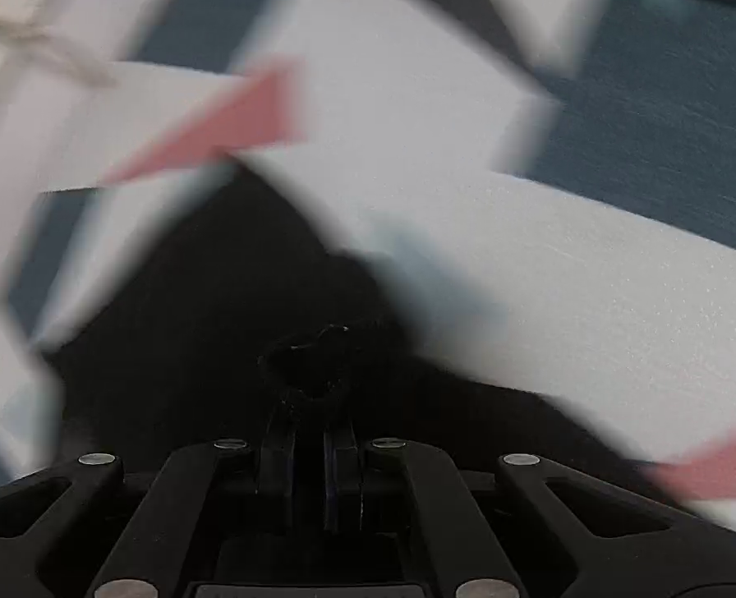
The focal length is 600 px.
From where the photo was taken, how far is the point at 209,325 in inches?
9.44

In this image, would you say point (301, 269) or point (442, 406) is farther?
point (301, 269)

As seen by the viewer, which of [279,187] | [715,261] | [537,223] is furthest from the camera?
[279,187]

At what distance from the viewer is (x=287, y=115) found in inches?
10.96

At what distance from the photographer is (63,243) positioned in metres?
0.347

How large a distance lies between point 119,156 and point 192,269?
0.417 ft

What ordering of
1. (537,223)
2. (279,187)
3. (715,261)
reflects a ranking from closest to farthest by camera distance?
(715,261), (537,223), (279,187)

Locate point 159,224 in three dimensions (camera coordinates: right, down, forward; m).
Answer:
(-0.105, -0.037, 0.302)

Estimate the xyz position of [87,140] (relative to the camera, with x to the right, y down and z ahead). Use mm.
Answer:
(-182, -104, 368)

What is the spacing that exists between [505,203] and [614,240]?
0.137 feet

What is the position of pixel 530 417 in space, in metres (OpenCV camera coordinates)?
(0.051, 0.037, 0.187)

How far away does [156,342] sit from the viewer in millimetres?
252

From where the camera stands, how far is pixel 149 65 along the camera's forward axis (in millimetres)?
356

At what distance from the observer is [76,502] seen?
75 mm

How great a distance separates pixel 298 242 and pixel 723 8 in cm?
19.4

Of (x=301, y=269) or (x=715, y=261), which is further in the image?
(x=301, y=269)

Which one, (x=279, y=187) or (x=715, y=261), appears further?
(x=279, y=187)

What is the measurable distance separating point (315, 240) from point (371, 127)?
53mm

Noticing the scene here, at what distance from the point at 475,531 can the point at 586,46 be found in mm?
199

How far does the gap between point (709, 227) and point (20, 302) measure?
37.9cm

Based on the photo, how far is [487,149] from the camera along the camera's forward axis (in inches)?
8.74

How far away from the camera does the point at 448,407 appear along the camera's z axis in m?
0.196

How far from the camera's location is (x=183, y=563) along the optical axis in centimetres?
6.3
